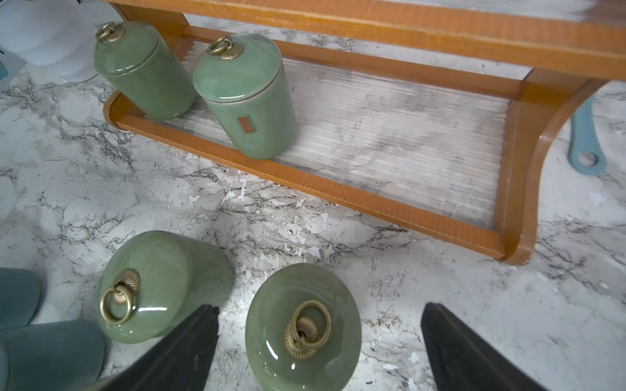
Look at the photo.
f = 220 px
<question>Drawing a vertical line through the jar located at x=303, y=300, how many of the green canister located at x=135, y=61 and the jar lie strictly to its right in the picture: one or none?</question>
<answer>none</answer>
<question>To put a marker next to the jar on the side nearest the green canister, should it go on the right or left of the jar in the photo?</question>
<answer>left</answer>
